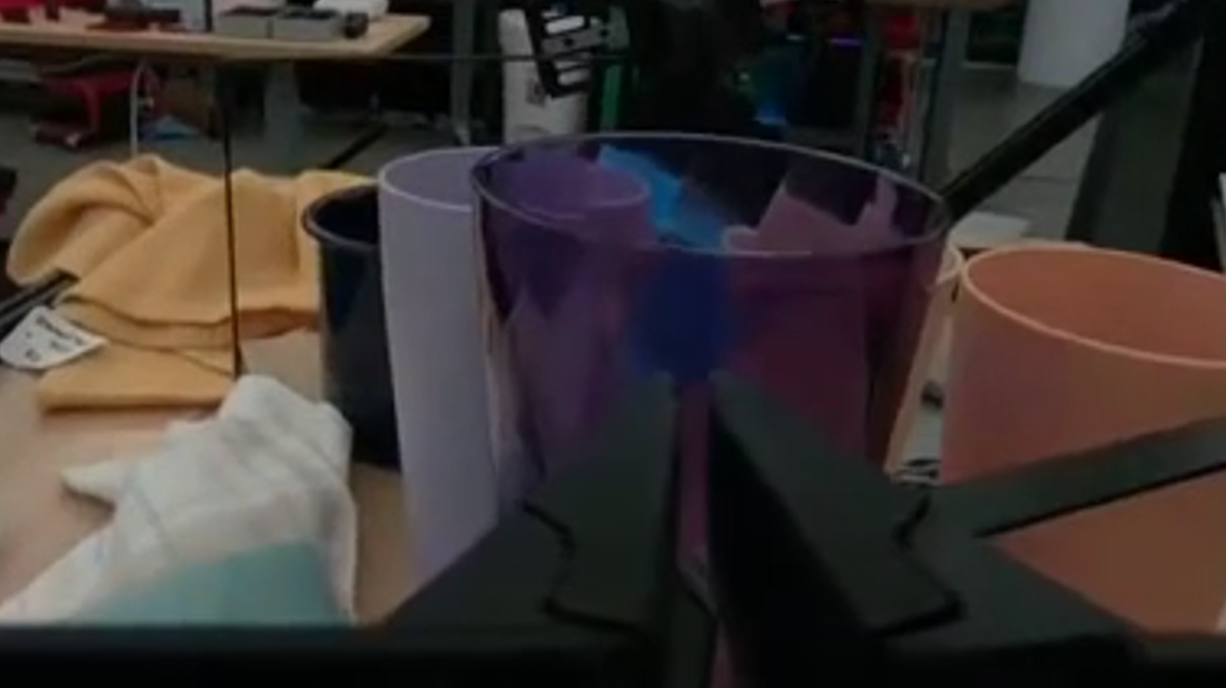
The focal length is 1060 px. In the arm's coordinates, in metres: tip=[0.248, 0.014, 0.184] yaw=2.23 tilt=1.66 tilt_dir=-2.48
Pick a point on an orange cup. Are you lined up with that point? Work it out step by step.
Orange cup: at (1165, 330)
Where the gripper would land, going straight down: below the picture
Error right in the picture: about 0.140 m
Error up in the picture: about 0.163 m
Picture right, in the arm's axes = (cos(yaw), sin(yaw)) = (cos(2.23), sin(2.23)) = (-0.612, 0.790)
Picture up, in the arm's axes = (-sin(yaw), cos(yaw)) = (-0.790, -0.612)
Move = error right * picture right + error up * picture up = 0.140 * (-0.612, 0.790) + 0.163 * (-0.790, -0.612) = (-0.214, 0.011) m
Target = tip + move = (0.248, 0.014) + (-0.214, 0.011) = (0.034, 0.025) m
Length of the move = sqrt((-0.214)^2 + 0.011^2) = 0.214 m
Lined up (within 0.02 m)? 0.214 >= 0.02, so no
